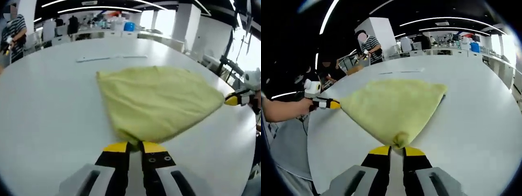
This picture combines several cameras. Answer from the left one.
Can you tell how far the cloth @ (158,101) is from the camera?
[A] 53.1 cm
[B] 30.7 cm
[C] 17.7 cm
C
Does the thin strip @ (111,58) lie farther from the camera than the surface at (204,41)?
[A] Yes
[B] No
B
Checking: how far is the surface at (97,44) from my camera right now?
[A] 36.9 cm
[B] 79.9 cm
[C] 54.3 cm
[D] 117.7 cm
C
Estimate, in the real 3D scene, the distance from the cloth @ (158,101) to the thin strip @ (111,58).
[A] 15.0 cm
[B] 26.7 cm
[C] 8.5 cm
B
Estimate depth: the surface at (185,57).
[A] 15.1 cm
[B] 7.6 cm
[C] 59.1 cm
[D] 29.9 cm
C
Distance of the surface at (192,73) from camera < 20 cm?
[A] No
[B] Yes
A
